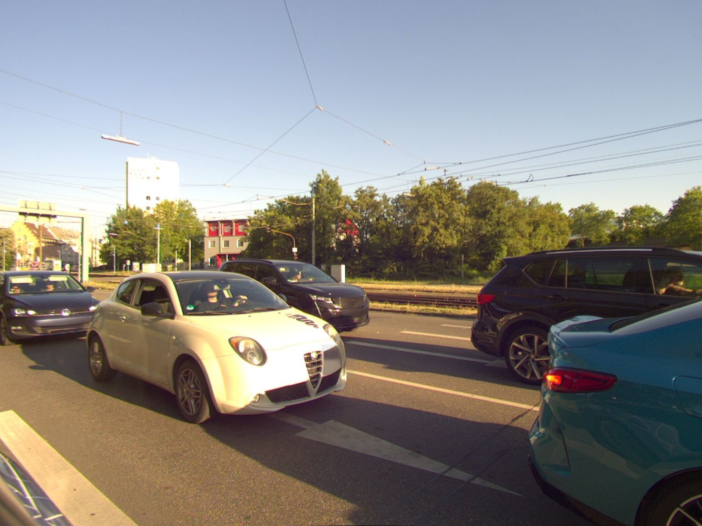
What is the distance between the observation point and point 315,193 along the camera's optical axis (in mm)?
63731

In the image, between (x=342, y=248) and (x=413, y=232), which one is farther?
(x=342, y=248)

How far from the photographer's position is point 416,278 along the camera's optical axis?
158 feet

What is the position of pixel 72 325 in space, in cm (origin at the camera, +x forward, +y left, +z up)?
(920, 571, -125)

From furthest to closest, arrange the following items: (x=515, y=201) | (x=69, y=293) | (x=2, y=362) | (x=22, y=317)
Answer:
(x=515, y=201)
(x=69, y=293)
(x=22, y=317)
(x=2, y=362)

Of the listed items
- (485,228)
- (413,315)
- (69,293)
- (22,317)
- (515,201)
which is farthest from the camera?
(515,201)

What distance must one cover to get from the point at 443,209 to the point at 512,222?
26.0 feet

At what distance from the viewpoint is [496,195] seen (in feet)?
155

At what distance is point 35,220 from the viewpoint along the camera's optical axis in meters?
36.6

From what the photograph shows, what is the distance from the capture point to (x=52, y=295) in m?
9.32

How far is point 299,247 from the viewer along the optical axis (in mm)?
65730

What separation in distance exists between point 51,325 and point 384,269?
1683 inches

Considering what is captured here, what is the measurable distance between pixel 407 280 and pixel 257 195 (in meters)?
25.8

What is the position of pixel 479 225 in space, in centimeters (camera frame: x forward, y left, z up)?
(4600, -1371, 386)

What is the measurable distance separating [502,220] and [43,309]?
43.8 metres

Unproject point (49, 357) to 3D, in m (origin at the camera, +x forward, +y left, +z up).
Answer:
(7.64, 5.13, -1.57)

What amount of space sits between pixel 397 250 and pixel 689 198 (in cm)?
5334

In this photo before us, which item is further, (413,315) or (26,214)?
(26,214)

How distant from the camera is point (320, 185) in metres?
62.3

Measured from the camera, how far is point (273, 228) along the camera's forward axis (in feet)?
208

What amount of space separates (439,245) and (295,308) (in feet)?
136

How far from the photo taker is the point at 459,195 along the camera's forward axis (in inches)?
1849

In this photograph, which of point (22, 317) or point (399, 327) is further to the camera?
point (399, 327)
